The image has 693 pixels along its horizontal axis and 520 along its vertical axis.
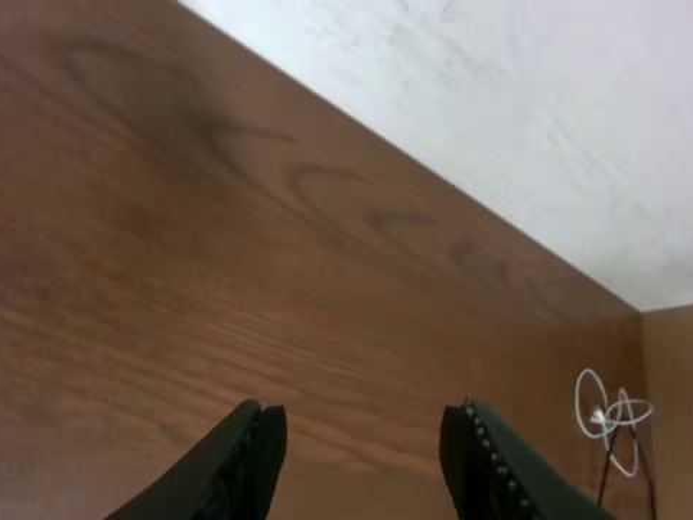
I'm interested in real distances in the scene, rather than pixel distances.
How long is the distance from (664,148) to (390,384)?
385 millimetres

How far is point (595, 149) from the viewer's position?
50.4 cm

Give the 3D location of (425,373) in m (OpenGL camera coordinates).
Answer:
(0.085, -0.122, -0.501)

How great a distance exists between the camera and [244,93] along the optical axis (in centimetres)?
43.8

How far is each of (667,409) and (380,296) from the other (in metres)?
0.668

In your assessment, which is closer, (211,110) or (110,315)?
(110,315)

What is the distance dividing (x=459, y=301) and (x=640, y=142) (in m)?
0.260

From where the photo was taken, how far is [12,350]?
290 mm

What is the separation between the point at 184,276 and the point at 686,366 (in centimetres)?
87.4

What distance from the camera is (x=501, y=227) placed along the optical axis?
2.165 feet

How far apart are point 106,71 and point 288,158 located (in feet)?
0.533

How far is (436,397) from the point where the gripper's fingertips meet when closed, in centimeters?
43.5

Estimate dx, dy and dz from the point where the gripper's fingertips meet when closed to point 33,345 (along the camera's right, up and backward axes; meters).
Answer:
(-0.197, -0.020, -0.202)

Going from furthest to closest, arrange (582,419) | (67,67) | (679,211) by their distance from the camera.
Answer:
1. (582,419)
2. (679,211)
3. (67,67)

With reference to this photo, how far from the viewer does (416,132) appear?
0.527 m

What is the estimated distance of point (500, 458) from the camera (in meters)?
0.070

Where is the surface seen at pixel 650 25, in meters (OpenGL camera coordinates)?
(0.243, 0.187, -0.361)

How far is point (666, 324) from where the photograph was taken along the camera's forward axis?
861mm

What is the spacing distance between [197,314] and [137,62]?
0.679 feet

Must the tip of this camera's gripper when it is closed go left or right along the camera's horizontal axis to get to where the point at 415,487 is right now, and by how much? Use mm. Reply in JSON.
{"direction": "right", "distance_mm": 65}

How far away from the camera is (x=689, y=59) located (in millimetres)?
383

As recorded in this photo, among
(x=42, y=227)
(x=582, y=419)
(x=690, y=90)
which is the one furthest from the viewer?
(x=582, y=419)

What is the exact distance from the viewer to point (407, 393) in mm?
479

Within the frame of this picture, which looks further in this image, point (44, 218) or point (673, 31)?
point (673, 31)

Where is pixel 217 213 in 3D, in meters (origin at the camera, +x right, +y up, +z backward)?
(-0.107, 0.039, -0.394)

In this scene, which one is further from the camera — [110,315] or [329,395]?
[329,395]

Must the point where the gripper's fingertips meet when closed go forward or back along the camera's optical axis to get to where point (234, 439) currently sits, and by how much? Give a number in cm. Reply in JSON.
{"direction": "back", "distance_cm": 1.9}
